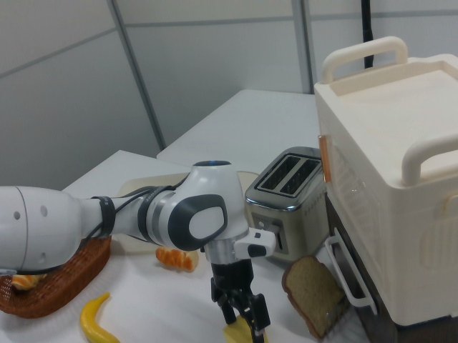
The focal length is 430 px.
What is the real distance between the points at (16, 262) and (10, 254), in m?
0.017
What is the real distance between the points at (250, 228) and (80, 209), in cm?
33.5
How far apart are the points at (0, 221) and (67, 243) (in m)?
0.084
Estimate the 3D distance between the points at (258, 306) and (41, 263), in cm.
38.7
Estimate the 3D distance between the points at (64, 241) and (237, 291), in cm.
36.3
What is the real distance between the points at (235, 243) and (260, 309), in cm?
12.9
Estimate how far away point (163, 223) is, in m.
0.680
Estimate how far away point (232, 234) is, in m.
0.753
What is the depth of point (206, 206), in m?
0.691
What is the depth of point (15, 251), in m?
0.502
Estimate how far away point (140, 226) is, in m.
0.731
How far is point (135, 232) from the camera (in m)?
0.749
